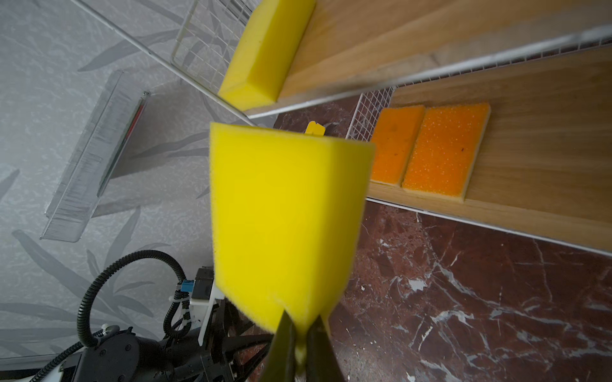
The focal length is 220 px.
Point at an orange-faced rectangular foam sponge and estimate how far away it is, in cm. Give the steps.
Pixel: (440, 165)
Endpoints: (432, 194), (459, 105)
Apparent size = sqrt((459 - 432)^2 + (194 - 105)^2) = 93 px
Real size ≈ 11.9 cm
Depth = focal length * real size / apparent size = 220 * 11.9 / 93 = 28.2 cm
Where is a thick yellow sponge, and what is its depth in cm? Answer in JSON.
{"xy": [290, 180], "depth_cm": 7.5}
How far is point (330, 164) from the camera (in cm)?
6.6
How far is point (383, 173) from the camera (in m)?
0.33
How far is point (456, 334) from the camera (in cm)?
23.8
